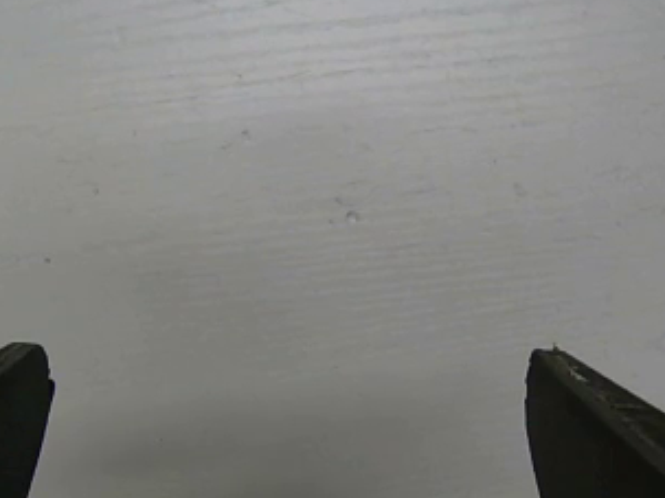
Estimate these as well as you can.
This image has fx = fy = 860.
**Can you tell how far the spot at (23, 7) is from the camera?**
The spot at (23, 7) sits about 26.3 centimetres away.

**Using depth, how far is the spot at (536, 20) from the spot at (23, 7)?**
roughly 15.8 centimetres

**Tell me how far into the scene the spot at (461, 284) sits, measured from the camera.**
It's about 28.1 centimetres away.

**For the log: distance between the spot at (530, 492) and the spot at (461, 284)?**
Roughly 7.7 centimetres.

